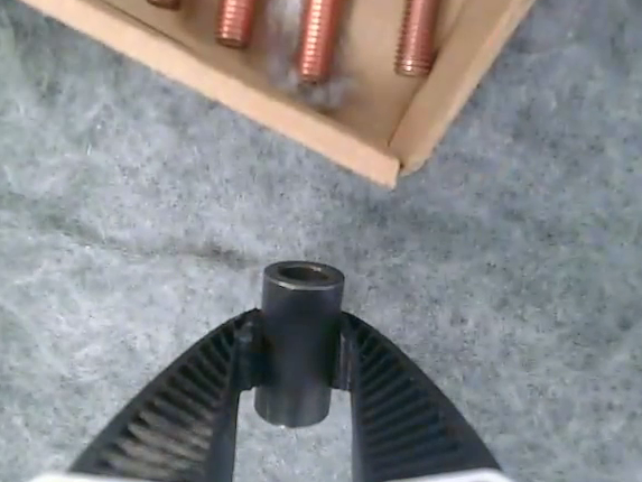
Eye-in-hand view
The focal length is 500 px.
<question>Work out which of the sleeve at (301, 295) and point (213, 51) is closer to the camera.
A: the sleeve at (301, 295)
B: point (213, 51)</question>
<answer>A: the sleeve at (301, 295)</answer>
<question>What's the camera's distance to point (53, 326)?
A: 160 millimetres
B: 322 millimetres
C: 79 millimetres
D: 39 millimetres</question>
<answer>A: 160 millimetres</answer>
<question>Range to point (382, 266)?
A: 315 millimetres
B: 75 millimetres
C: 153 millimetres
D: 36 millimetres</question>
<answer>C: 153 millimetres</answer>
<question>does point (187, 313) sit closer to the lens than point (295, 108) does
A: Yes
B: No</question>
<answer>B: No</answer>
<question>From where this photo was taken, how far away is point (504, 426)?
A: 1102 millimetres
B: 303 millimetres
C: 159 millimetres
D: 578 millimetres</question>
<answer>C: 159 millimetres</answer>
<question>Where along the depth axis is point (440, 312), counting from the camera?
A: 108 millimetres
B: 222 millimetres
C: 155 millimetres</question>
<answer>C: 155 millimetres</answer>
